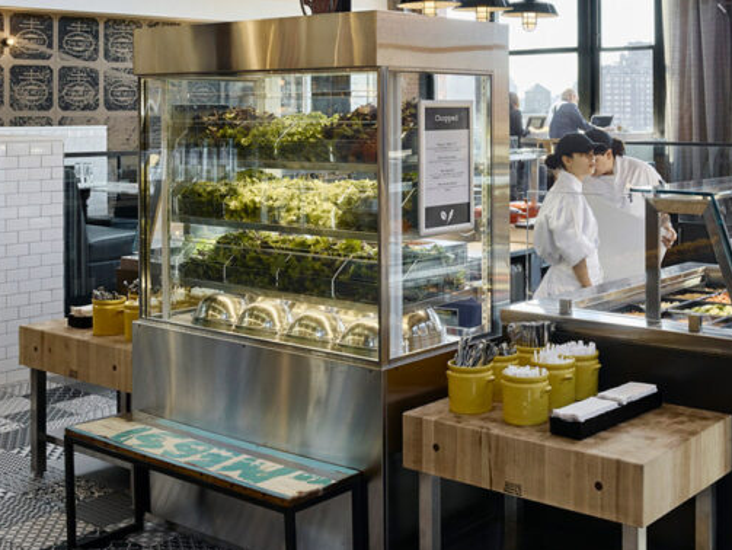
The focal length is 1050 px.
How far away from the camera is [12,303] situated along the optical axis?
6681 millimetres

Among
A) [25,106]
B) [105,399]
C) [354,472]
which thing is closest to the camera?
[354,472]

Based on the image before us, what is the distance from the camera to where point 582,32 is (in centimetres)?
1265

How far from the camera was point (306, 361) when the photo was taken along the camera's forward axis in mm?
3802

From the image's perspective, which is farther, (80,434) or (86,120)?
(86,120)

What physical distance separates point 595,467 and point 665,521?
784mm

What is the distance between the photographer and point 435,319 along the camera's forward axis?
150 inches

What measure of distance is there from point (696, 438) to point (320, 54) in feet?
5.69

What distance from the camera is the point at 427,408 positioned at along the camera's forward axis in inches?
139

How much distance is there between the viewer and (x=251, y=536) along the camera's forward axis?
4042 millimetres

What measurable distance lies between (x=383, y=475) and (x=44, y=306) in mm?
3842

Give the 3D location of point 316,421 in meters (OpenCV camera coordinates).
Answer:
(-0.16, 0.50, 3.81)

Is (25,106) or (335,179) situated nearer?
(335,179)

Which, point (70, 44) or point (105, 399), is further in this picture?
point (70, 44)

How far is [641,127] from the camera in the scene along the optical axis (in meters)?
12.3

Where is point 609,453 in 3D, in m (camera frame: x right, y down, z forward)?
(0.68, 0.49, 2.99)

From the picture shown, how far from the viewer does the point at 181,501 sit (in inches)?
169

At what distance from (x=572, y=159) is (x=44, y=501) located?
2.69 meters

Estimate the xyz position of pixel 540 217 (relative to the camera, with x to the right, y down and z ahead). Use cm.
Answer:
(78, -26, 465)

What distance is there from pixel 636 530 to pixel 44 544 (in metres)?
2.33

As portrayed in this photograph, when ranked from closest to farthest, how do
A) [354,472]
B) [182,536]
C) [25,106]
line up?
1. [354,472]
2. [182,536]
3. [25,106]

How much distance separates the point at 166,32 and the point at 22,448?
2.37 m

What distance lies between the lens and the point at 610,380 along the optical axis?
11.9 ft
